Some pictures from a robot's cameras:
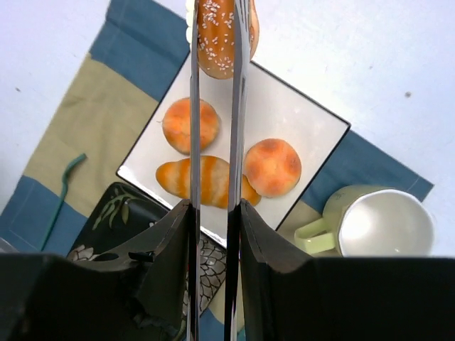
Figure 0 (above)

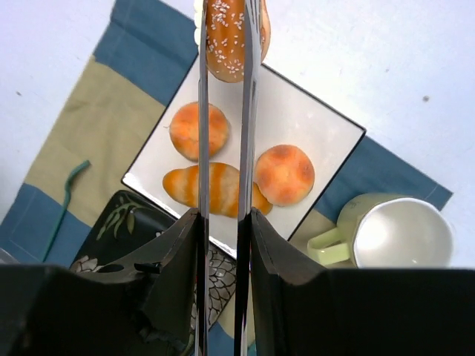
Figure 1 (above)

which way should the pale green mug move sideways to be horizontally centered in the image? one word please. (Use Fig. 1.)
left
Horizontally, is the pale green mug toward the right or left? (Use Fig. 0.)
right
